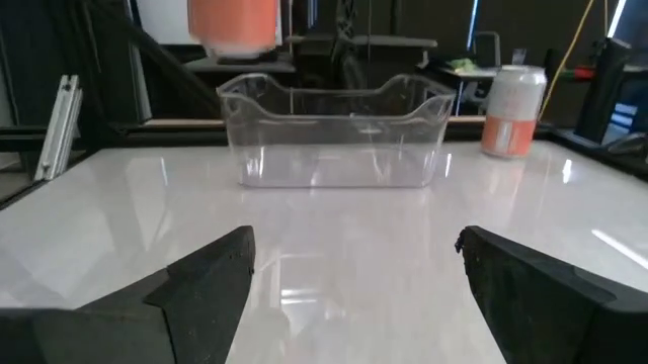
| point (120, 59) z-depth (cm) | 45.7 |
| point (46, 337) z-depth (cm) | 3.7 |
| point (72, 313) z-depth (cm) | 4.0 |
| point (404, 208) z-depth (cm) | 33.4 |
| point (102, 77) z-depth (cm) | 45.5 |
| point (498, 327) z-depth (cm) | 8.6 |
